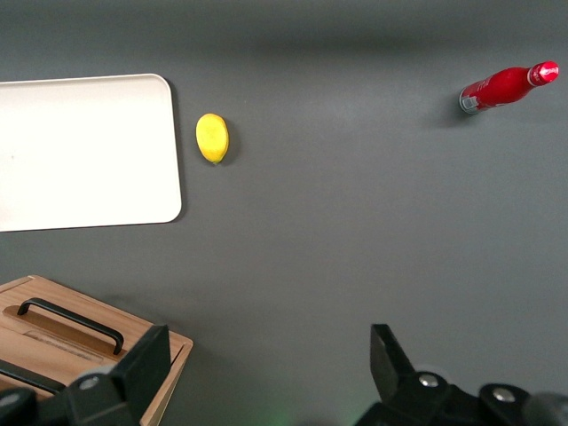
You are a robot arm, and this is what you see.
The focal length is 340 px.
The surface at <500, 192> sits 652 mm from the camera.
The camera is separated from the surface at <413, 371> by 105 mm.
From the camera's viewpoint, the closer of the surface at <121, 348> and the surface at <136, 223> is the surface at <121, 348>.
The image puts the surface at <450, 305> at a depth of 680 mm.
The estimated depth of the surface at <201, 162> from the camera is 633 mm.
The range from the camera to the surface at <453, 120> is 632 mm.
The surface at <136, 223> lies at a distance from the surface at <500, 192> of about 698 mm.
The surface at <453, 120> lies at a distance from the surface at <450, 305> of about 362 mm.
